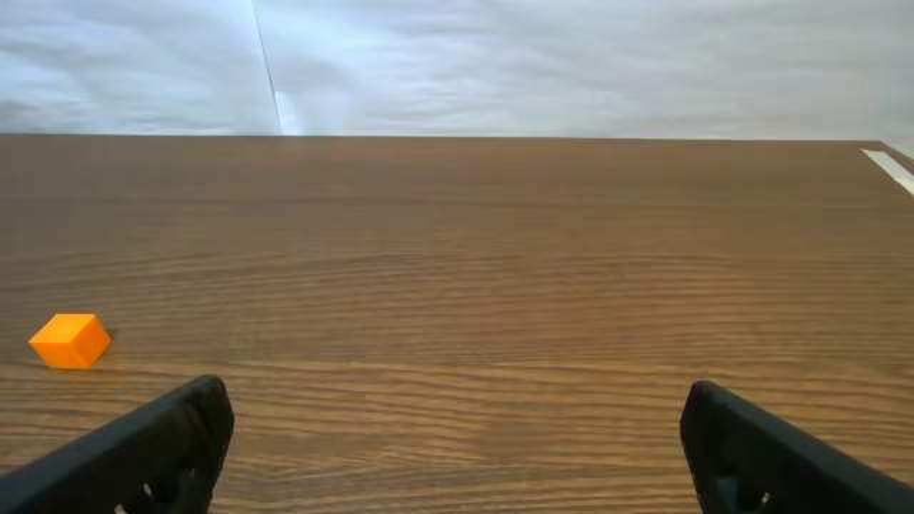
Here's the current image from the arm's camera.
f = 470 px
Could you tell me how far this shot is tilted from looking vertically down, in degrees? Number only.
53
